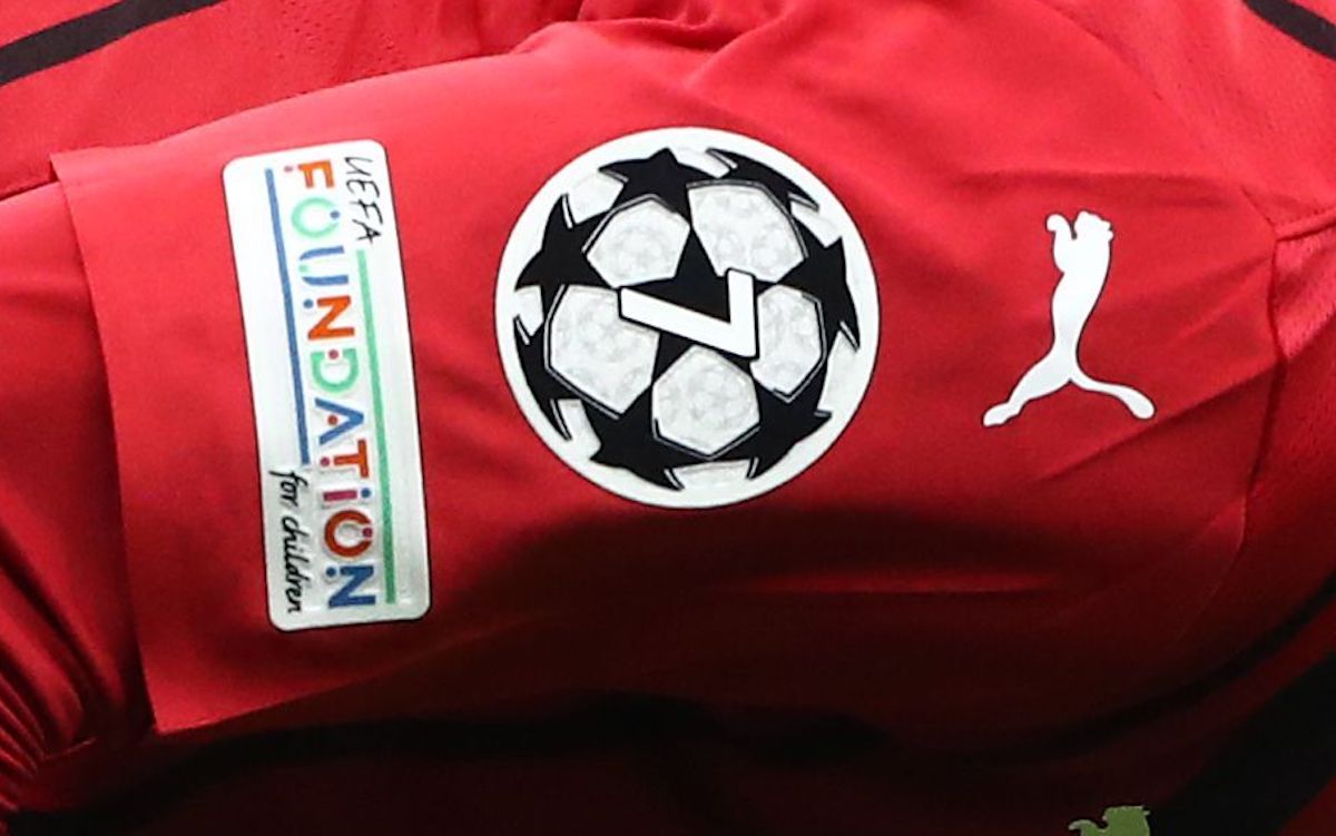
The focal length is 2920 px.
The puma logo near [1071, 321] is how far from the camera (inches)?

Approximately 24.6 inches.

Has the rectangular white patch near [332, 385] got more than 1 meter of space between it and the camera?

No.

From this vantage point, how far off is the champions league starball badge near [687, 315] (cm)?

Approximately 60.4 centimeters.

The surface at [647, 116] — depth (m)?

Approximately 0.612 meters.

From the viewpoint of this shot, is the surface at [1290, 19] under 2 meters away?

Yes.

